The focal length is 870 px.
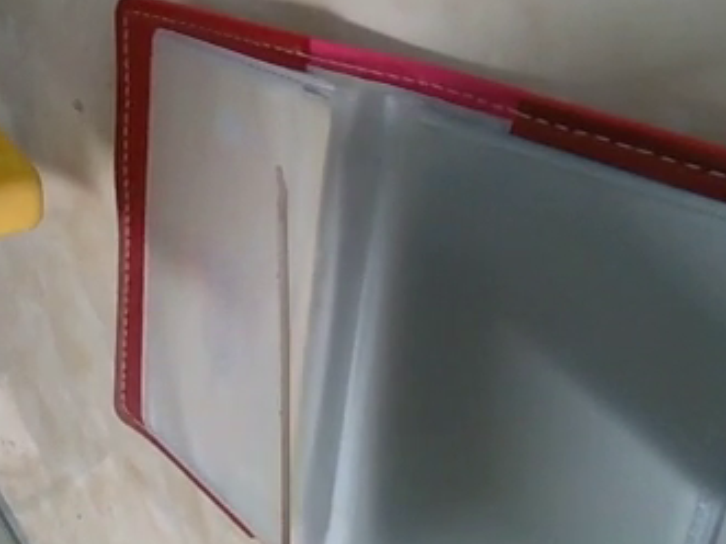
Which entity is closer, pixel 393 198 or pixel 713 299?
pixel 713 299

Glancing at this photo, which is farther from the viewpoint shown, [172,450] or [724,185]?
[172,450]

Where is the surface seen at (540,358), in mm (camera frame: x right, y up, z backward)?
(24, -12, -120)

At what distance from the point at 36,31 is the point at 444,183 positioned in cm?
15.0

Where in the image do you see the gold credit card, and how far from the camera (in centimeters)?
(281, 365), 16.1 centimeters

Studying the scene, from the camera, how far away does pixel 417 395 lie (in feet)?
0.450

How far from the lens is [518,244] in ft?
0.396

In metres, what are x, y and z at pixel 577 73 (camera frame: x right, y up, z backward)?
(0.028, 0.026, -0.116)

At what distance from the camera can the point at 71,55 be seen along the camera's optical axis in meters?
0.216

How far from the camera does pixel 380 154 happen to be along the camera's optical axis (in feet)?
0.444

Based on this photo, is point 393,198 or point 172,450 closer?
point 393,198

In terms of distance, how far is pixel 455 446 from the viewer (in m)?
0.134

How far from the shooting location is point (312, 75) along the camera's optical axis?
14.5 cm

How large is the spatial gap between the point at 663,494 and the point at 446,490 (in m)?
0.037

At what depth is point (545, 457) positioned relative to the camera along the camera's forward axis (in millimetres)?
122

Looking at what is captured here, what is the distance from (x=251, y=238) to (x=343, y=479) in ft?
0.156

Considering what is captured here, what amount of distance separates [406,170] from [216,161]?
4.9 cm

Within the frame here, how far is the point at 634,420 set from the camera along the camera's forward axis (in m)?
0.111

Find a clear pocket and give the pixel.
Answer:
(220, 277)
